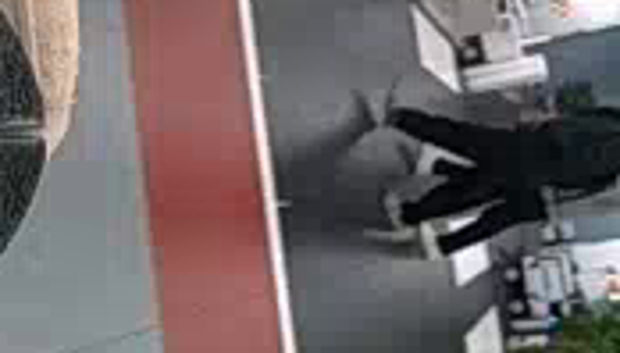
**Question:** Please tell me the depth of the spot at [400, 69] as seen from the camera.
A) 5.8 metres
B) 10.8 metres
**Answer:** A

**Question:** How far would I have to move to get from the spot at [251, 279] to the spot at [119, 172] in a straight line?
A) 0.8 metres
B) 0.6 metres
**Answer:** A

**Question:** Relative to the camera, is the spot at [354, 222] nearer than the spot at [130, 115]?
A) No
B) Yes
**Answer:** A

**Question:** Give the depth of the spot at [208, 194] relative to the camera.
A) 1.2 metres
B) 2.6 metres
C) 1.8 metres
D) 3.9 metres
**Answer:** B

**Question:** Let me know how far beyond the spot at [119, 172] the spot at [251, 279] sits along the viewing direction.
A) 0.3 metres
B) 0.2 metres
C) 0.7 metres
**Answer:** C

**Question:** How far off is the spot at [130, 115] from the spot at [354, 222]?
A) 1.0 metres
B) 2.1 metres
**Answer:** B

